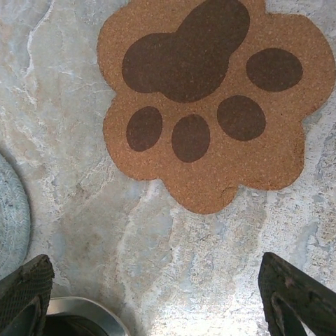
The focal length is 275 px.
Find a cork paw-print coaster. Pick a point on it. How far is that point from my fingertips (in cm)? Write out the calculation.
Where the fingertips would meet: pixel (156, 268), depth ≈ 9.5 cm
Cork paw-print coaster: pixel (218, 105), depth ≈ 13.7 cm
Ahead = object depth - fingertip depth = 13.7 - 9.5 = 4.2 cm
Right of the fingertips ≈ 3.2 cm
Down from the fingertips ≈ -6.6 cm
Straight-line distance = √(ahead² + right² + down²) = √(4.2² + 3.2² + (-6.6)²) = 8.5 cm
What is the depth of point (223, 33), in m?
0.133
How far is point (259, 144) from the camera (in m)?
0.134
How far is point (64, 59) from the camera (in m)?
0.166
